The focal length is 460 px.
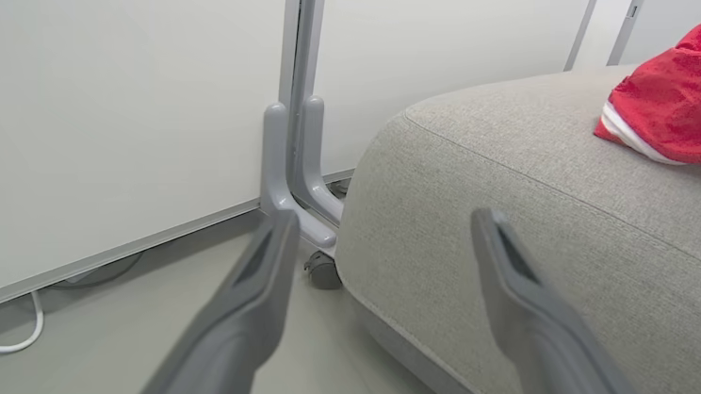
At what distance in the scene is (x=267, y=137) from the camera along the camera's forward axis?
2.414 ft

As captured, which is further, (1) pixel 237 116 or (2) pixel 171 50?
(1) pixel 237 116

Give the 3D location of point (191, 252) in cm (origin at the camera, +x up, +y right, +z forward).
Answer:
(-8.9, -25.3, 77.1)

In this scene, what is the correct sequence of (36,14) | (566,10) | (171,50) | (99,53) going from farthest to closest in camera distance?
(566,10) > (171,50) > (99,53) > (36,14)

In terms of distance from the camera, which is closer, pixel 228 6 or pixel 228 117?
pixel 228 6

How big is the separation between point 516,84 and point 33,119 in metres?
0.552

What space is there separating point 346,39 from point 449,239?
0.464 m

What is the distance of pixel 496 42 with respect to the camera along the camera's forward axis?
1.089m

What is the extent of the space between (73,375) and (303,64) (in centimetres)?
50.9

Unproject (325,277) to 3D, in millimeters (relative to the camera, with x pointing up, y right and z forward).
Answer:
(-126, -36, 729)

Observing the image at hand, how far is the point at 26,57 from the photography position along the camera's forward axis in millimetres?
468

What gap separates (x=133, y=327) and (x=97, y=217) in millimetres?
151

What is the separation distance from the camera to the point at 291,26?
2.218ft

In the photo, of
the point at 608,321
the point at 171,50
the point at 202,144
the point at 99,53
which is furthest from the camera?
the point at 202,144

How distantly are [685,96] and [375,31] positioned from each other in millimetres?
546

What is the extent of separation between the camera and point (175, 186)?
0.663 meters

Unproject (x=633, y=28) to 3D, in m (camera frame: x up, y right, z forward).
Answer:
(0.513, 0.861, 1.295)

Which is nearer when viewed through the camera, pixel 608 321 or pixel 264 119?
pixel 608 321

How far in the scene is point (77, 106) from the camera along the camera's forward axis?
52.3 cm

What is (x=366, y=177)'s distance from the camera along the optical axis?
507 mm

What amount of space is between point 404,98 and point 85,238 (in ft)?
2.031

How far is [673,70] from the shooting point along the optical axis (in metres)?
0.357

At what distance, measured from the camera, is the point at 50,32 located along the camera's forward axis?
0.472 metres
